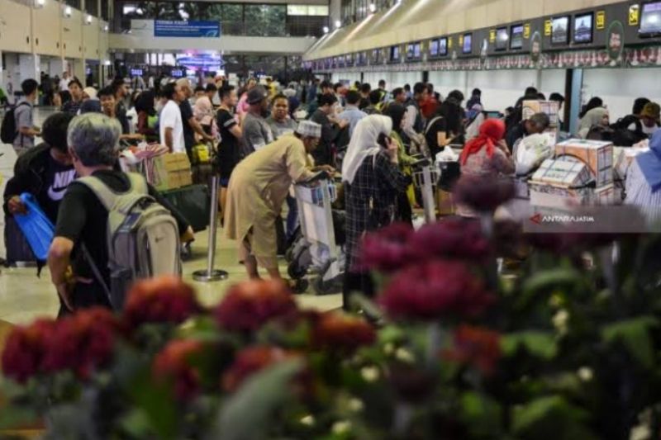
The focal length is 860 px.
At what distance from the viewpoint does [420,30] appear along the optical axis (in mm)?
17609

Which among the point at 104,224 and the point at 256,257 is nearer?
the point at 104,224

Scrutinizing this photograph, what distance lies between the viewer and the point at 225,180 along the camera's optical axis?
29.3ft

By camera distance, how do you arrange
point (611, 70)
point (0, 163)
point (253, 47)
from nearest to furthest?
point (611, 70)
point (0, 163)
point (253, 47)

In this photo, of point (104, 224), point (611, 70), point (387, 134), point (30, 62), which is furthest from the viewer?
point (30, 62)

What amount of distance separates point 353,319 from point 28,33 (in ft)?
96.6

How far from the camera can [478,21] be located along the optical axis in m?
13.7

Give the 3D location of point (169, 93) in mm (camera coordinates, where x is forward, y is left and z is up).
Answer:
(9758, 1814, 1427)

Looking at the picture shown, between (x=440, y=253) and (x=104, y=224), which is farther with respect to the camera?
(x=104, y=224)

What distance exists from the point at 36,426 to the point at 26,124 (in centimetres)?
757

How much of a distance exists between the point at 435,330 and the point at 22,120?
9315 millimetres

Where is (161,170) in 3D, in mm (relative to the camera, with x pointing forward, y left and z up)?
(7699, 1505, 441)

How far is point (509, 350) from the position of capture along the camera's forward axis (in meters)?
1.15

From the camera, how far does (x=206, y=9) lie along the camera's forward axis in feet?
176

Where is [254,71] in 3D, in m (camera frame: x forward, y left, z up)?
(54.31, 4.75, 9.34)

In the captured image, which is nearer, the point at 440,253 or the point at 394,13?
the point at 440,253

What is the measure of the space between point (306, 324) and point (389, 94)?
15892 mm

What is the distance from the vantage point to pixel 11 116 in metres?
9.59

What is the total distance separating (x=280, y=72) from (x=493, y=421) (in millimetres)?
52072

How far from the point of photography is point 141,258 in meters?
3.14

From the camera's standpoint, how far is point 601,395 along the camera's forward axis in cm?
125

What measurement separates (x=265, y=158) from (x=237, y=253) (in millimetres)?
2552

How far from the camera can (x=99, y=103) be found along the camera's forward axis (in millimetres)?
9961
